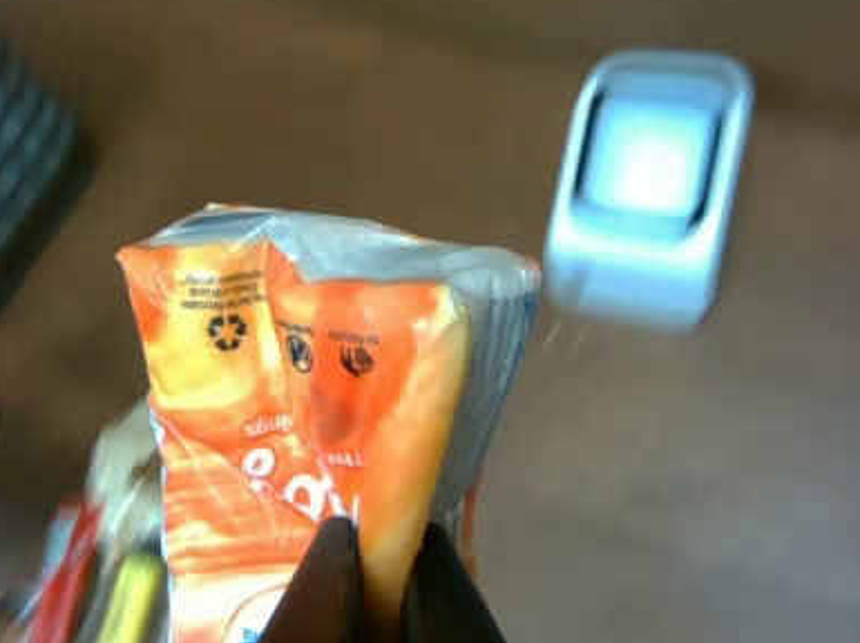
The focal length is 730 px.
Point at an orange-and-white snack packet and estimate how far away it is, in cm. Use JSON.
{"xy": [378, 333], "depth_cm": 8.6}
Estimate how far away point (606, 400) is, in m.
0.419
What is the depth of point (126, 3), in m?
0.764
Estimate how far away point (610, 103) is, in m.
0.398
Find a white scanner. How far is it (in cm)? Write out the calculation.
Pixel: (646, 195)
Endpoints: (563, 167), (731, 200)
Apparent size = √((731 − 563)² + (200 − 167)²) = 171 px
Real size ≈ 8.9 cm
Depth = focal length × real size / apparent size = 730 × 8.9 / 171 = 38.0 cm
